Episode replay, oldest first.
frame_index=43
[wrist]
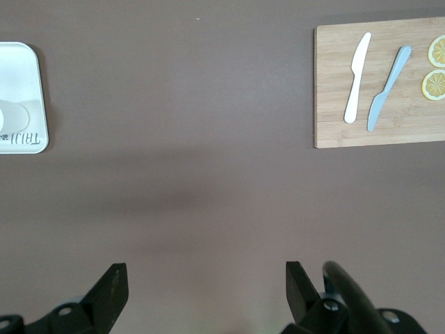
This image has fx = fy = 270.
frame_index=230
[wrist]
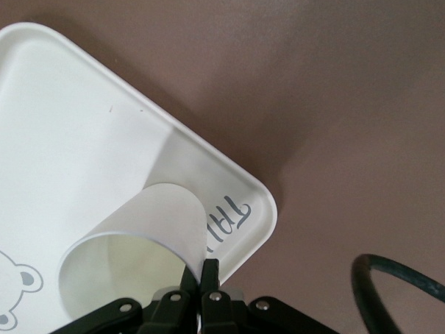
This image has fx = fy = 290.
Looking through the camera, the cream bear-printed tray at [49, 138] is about 20.2 centimetres away.
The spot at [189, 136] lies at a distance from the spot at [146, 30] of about 7.1 centimetres.
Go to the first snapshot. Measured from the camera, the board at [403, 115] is 55.0 centimetres away.
